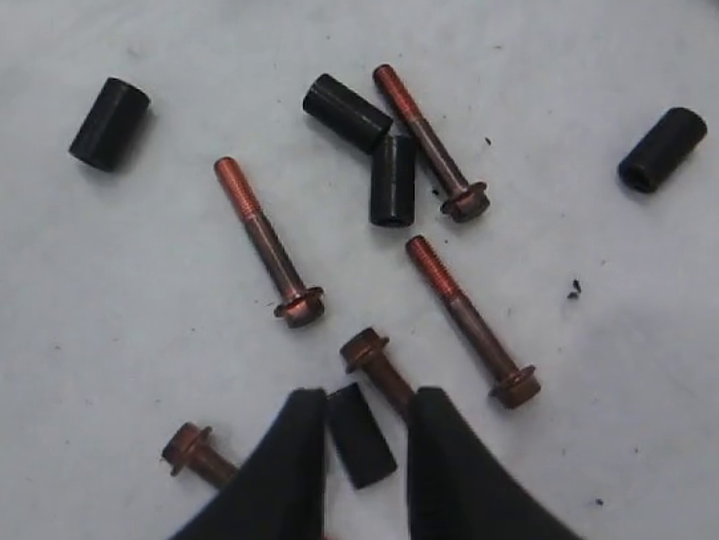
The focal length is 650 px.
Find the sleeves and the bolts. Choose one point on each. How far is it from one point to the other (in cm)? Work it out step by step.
Sleeves: pixel (108, 123), depth ≈ 24.9 cm
Bolts: pixel (269, 242), depth ≈ 24.5 cm
Difference in the image plane ≈ 7.7 cm
Depth difference = 24.9 - 24.5 = 0.4 cm
Distance = sqrt(difference in the image plane^2 + depth difference^2) = sqrt(7.7^2 + 0.4^2) = 7.7 cm
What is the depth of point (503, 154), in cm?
26.8
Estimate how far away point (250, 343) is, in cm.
25.1
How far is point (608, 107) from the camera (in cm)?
27.3
